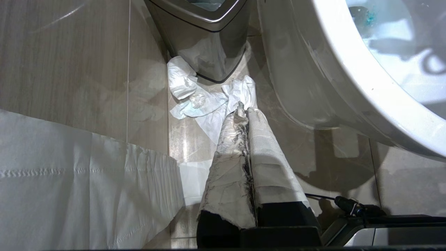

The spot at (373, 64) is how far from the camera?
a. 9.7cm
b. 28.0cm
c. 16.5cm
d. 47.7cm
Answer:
b
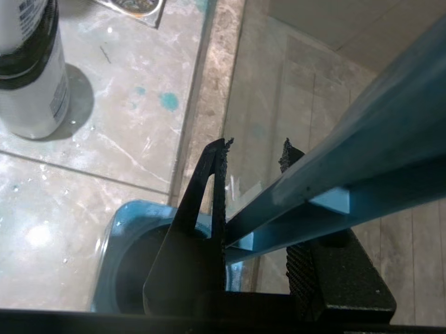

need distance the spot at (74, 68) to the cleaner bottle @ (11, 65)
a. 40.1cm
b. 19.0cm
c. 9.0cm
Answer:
b
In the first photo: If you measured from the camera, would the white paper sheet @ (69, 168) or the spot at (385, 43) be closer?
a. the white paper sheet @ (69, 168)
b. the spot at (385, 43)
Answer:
a
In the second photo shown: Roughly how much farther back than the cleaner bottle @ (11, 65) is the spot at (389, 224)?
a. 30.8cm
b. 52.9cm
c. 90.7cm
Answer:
a
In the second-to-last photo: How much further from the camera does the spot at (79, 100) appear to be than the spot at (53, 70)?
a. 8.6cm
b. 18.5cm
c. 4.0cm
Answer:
c
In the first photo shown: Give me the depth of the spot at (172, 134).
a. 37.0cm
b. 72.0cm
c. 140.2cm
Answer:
b
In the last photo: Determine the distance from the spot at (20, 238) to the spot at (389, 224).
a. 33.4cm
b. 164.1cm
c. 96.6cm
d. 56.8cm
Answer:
d
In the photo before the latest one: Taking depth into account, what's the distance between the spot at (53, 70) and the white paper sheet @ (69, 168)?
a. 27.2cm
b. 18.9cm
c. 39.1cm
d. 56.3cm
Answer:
b
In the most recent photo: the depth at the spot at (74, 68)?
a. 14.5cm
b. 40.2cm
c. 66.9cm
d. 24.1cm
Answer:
b
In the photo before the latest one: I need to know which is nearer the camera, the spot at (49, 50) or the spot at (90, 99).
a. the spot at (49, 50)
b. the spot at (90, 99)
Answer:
a
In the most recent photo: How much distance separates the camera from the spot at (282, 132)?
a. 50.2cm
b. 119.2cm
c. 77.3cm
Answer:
a
